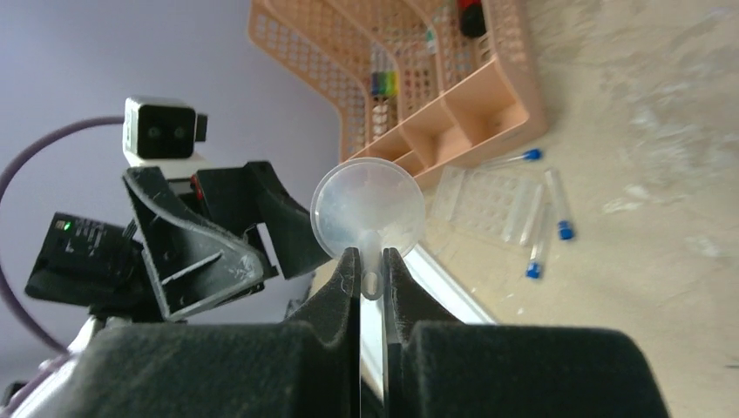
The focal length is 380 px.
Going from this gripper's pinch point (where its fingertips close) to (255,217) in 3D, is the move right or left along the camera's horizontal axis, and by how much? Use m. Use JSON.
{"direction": "left", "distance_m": 0.093}

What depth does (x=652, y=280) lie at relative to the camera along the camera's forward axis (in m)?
0.34

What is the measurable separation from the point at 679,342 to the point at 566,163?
202 millimetres

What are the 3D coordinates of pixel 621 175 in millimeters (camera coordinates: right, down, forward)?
(244, -40, 373)

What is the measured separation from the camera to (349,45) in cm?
67.6

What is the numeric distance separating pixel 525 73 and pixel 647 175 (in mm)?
182

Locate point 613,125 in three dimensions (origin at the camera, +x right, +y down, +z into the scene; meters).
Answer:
(0.245, -0.093, 0.389)

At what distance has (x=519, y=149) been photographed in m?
0.47

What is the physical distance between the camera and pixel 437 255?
1.813 feet

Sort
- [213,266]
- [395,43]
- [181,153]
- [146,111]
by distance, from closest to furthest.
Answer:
1. [213,266]
2. [146,111]
3. [181,153]
4. [395,43]

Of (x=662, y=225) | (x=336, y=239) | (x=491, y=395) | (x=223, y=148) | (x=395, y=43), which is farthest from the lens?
(x=223, y=148)

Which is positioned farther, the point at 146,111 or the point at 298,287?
the point at 298,287

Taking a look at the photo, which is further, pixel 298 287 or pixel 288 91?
pixel 298 287

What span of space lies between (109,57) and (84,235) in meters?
0.47

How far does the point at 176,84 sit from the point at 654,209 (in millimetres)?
714

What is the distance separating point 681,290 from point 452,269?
259mm

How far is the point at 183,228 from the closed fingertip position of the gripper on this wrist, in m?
0.14

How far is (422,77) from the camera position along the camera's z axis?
0.62 meters

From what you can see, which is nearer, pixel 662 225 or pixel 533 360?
pixel 533 360

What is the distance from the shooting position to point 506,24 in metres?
0.47

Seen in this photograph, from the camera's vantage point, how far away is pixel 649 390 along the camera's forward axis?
32 millimetres

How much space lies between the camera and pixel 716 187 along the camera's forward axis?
312mm

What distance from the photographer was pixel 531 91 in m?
0.45

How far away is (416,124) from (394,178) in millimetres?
365

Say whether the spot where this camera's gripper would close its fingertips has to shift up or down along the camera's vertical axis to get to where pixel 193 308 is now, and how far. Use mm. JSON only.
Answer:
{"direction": "down", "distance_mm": 40}

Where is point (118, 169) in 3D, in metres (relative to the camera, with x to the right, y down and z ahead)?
(-0.441, -0.078, 0.639)

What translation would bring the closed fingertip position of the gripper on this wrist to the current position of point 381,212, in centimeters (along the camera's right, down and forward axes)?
(0.4, -1.7, 3.5)
